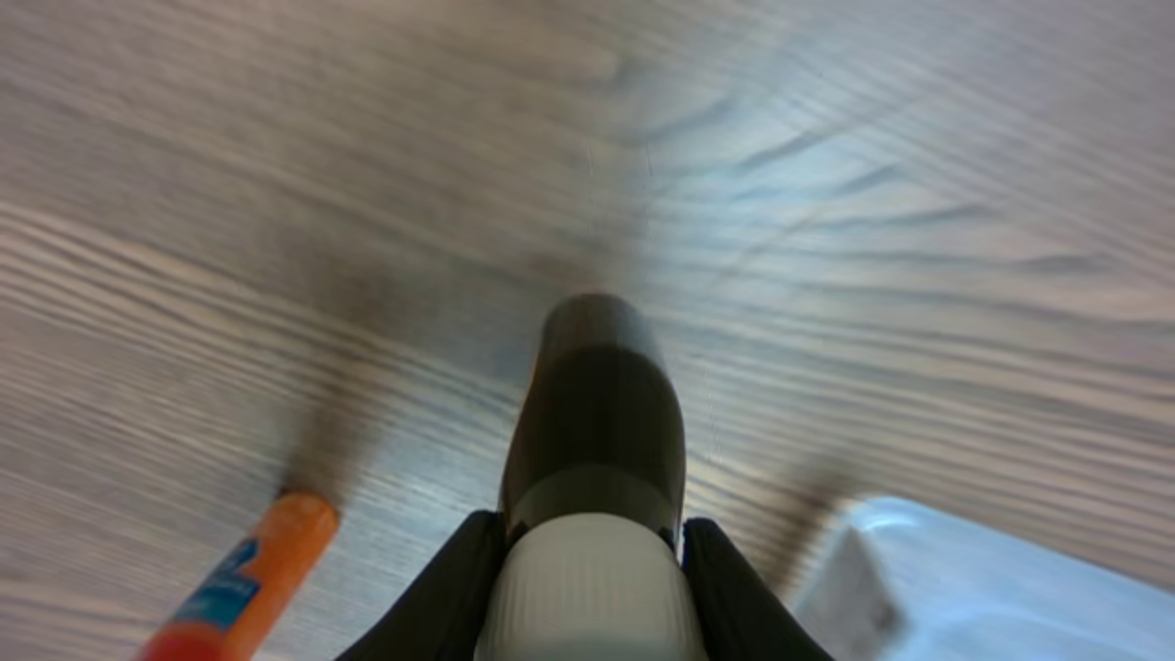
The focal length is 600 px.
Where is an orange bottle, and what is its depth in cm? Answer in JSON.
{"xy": [217, 627], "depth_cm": 17.8}
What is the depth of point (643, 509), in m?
0.087
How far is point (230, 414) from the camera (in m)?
0.230
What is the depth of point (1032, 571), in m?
0.244
